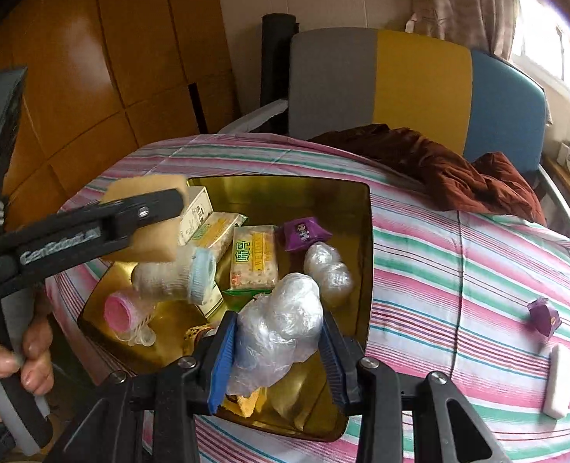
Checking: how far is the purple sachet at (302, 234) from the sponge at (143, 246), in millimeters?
approximately 171 mm
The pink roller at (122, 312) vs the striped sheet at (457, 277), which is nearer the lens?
the pink roller
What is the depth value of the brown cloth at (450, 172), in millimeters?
approximately 315 mm
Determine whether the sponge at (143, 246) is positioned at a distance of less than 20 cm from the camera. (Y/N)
Y
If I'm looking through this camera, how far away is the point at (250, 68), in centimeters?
approximately 118.3 cm
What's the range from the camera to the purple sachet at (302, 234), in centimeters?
approximately 26.1 cm
